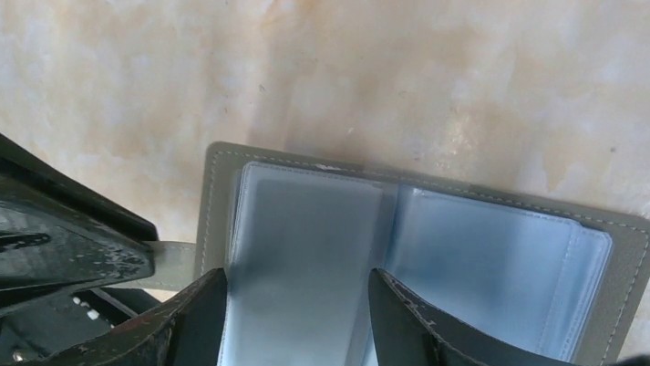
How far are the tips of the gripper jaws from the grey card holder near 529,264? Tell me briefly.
Close to 80 mm.
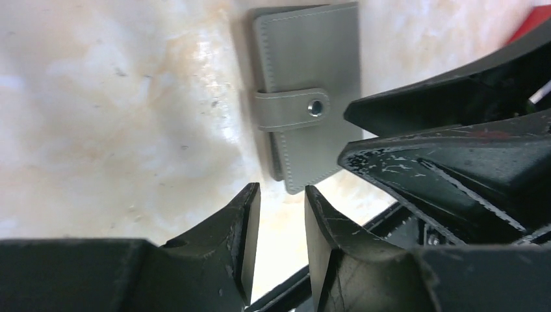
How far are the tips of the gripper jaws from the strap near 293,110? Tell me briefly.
Close to 47 mm.
